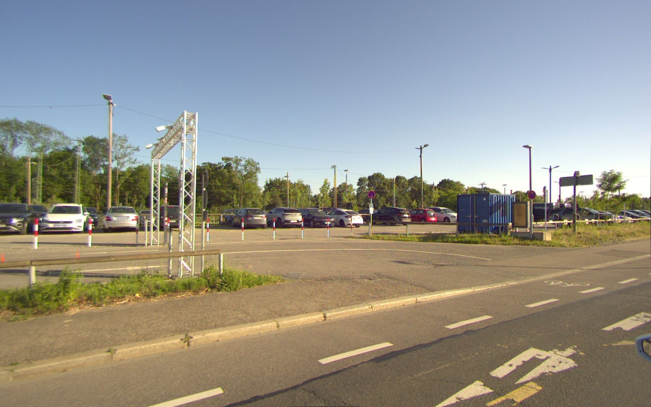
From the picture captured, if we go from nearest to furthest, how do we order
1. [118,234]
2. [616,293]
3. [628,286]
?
[616,293] → [628,286] → [118,234]

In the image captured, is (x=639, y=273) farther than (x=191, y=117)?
Yes

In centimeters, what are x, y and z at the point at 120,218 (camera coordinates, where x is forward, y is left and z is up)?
(1832, 1136, -69)

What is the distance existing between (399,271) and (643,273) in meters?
6.32

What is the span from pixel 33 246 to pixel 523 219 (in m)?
20.7

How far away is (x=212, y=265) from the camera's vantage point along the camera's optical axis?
780cm

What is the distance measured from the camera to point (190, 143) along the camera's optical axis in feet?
24.5

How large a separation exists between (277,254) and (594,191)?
2194 cm

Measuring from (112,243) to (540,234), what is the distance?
18.7 meters

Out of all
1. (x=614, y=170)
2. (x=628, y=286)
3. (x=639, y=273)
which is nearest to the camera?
(x=628, y=286)

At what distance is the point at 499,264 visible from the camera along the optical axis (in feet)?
33.7

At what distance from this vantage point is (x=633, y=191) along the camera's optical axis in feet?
76.2

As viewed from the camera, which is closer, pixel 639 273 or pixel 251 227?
pixel 639 273

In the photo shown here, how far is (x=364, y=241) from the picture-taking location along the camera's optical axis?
1459 centimetres

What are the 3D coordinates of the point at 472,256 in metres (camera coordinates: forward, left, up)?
(11.55, -4.99, -1.67)

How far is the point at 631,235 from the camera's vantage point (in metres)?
19.3

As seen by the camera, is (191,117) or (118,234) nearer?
(191,117)

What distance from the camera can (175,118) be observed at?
7992 millimetres

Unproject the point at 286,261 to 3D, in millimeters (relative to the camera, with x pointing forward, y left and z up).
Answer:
(9681, 1194, -1538)

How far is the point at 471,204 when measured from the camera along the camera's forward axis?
19402 millimetres

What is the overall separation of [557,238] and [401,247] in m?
9.06

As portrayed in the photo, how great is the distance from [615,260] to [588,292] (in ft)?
22.2

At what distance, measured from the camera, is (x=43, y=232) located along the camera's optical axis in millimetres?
16327
